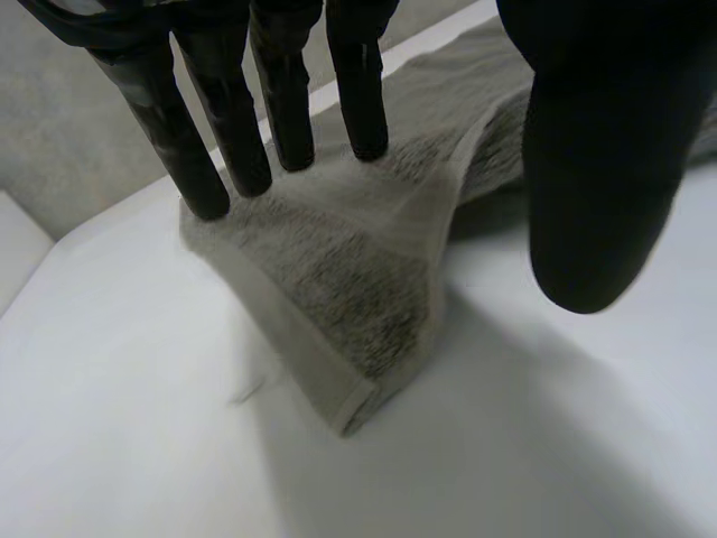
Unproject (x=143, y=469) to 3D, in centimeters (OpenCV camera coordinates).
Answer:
(-8.2, 7.5, 16.6)

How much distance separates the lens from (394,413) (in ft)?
0.45

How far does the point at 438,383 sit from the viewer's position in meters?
0.14

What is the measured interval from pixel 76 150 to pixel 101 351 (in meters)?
0.48

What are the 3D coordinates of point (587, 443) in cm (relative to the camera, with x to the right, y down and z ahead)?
(5.6, 4.2, 10.7)

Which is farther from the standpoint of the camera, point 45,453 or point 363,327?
point 45,453

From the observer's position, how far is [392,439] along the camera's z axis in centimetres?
13.1

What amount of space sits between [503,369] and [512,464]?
3.1cm

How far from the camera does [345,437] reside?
138 mm

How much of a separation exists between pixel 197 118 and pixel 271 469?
614 millimetres

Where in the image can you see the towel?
(337, 281)

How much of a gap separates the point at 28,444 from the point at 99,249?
0.981 feet

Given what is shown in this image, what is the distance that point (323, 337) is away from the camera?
17.1 cm

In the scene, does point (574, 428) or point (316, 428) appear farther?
point (316, 428)

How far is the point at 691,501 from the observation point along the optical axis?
90 millimetres

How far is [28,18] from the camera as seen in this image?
1.765ft

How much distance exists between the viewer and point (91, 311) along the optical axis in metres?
0.32

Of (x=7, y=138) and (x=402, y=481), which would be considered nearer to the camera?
(x=402, y=481)
